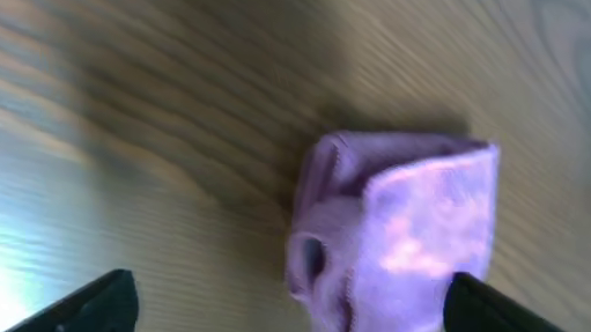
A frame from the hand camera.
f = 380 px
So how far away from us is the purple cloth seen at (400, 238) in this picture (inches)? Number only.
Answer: 8
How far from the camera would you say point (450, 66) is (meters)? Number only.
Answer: 0.28
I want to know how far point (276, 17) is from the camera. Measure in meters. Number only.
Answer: 0.20
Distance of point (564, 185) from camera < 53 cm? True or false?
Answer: true
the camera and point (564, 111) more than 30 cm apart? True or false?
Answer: true
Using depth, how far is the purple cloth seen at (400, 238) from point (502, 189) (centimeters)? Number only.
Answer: 18
